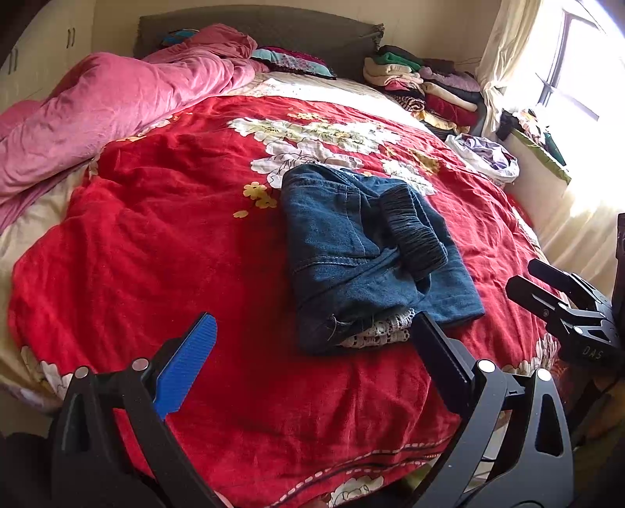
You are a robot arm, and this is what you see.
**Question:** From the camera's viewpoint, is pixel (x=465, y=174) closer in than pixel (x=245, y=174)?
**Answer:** no

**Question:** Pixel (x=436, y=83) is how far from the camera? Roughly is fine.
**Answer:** 131 cm

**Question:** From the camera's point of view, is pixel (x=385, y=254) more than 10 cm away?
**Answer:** yes

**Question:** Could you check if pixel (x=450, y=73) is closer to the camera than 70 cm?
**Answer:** no

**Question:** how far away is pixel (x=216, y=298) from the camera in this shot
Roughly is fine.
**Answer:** 18 cm

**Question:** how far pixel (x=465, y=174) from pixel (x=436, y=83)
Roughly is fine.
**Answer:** 152 cm

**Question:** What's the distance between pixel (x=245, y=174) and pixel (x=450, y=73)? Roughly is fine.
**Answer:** 203 cm

